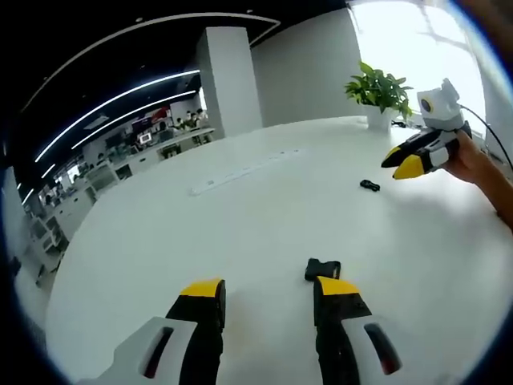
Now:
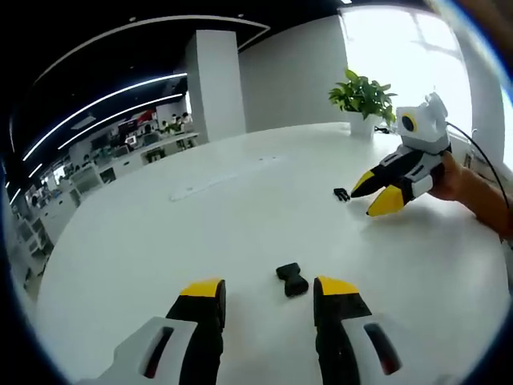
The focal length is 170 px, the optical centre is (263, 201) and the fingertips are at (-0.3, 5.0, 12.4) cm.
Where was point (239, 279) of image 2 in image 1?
[252, 277]
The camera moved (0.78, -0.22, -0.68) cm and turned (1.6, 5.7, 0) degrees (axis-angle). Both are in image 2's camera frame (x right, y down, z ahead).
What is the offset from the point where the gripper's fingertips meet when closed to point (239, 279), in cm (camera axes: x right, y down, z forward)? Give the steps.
Match in image 1: (252, 277)
Lens distortion: small
With the camera's turn undone = (252, 277) rotated by (-1.6, -5.7, 0) degrees = (235, 284)
Disparity in y = 284 - 279 = 5 px, too small to triangulate
Estimated depth ≈ 14.1 cm
Right of the camera ≈ -2.2 cm
Down from the camera ≈ 7.0 cm
Offset = (right, down, depth) - fingertips = (-2.2, 7.0, 14.1) - (-0.3, 5.0, 12.4) = (-1.9, 2.0, 1.7) cm
Would closing now pinch that exact spot? no
